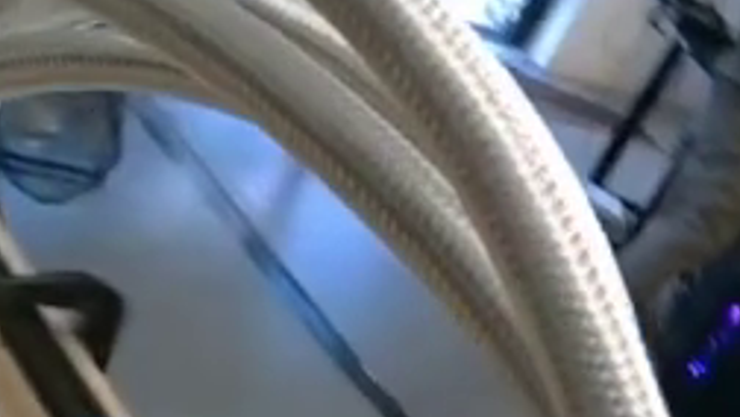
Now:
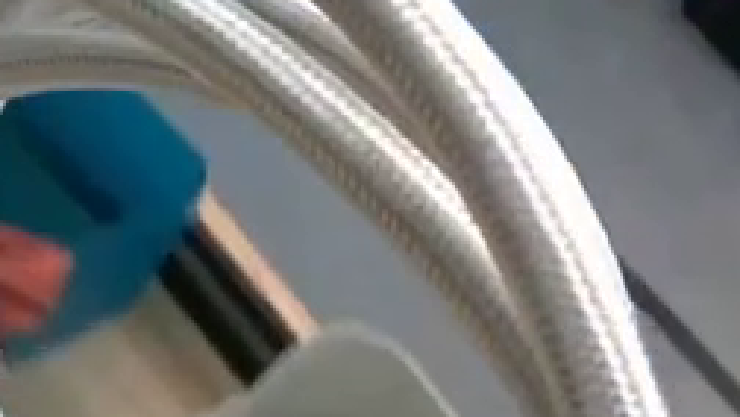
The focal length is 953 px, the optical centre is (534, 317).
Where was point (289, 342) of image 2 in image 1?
out of view
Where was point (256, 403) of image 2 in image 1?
out of view
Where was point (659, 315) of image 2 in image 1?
out of view
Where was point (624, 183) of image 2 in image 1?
out of view
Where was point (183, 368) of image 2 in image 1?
out of view
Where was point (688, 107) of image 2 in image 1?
out of view
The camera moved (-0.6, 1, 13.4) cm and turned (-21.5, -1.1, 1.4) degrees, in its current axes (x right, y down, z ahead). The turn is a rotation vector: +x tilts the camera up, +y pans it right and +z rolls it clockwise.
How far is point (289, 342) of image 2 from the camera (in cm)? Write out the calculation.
Match in image 1: out of view, so can't triangulate
Depth ≈ 35.2 cm
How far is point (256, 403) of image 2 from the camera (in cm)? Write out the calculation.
Match in image 1: out of view, so can't triangulate
Depth ≈ 28.1 cm
